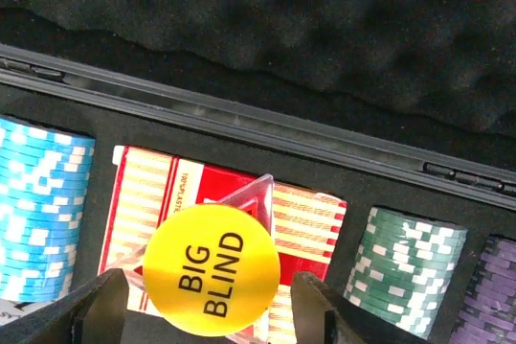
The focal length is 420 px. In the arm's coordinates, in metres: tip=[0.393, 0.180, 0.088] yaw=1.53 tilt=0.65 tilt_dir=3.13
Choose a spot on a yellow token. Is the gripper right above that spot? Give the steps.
Yellow token: at (210, 256)
Where the gripper would land: (209, 278)
Error right in the image ~ 0.001 m
Error up in the image ~ 0.008 m
Image right, in the arm's axes = (cos(yaw), sin(yaw)) = (cos(1.53), sin(1.53)) = (0.041, 0.999)
Image up, in the arm's axes = (-sin(yaw), cos(yaw)) = (-0.999, 0.041)
Move = error right * image right + error up * image up = 0.001 * (0.041, 0.999) + 0.008 * (-0.999, 0.041) = (-0.008, 0.001) m
Target = tip + move = (0.393, 0.180) + (-0.008, 0.001) = (0.385, 0.181) m
Distance to move = sqrt((-0.008)**2 + 0.001**2) = 0.008 m
Lined up (within 0.02 m)? 0.008 < 0.02, so yes
